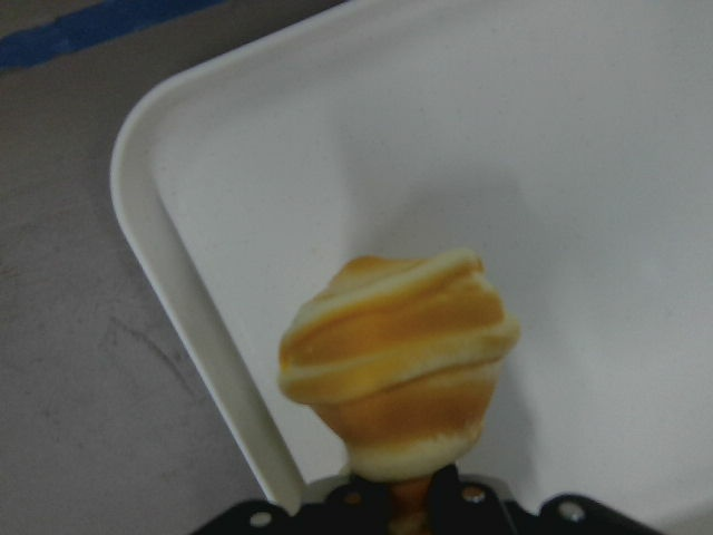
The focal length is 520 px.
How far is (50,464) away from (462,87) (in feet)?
0.633

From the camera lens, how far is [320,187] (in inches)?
6.32

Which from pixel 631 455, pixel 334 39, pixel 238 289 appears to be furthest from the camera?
pixel 631 455

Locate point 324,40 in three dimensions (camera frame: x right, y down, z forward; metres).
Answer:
(-0.010, -0.064, 0.146)

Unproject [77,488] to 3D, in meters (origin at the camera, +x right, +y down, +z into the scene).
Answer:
(-0.104, 0.082, 0.191)

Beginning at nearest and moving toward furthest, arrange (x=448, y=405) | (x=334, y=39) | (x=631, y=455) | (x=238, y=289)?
1. (x=448, y=405)
2. (x=334, y=39)
3. (x=238, y=289)
4. (x=631, y=455)

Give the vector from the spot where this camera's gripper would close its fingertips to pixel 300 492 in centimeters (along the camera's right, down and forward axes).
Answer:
(-3.3, 2.5, 3.1)

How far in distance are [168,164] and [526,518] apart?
5.27 inches

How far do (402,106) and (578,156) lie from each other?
57 mm

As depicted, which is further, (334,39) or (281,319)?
(281,319)

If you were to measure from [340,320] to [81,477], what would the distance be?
0.443 feet

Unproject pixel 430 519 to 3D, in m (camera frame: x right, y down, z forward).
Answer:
(0.016, 0.055, 0.112)

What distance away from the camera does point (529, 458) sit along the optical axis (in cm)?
19.2

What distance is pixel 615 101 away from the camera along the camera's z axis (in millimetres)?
157

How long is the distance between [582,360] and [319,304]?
4.16 inches

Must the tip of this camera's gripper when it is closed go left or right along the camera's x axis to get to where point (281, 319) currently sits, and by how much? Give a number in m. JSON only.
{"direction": "left", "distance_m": 0.038}

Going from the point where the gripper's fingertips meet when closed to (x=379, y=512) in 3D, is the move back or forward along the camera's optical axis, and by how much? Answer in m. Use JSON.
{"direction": "back", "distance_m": 0.051}

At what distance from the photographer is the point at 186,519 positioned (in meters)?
0.196

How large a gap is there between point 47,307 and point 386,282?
119 millimetres

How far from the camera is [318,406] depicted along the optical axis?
4.83 inches

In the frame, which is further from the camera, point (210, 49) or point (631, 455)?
point (631, 455)

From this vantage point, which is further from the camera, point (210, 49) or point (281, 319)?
point (281, 319)

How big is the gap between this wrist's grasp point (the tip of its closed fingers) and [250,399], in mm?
54

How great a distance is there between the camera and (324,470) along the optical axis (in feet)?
0.624

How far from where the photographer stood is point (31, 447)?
185 mm

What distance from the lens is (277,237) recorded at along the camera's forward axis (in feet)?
0.540

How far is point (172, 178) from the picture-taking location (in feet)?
0.517
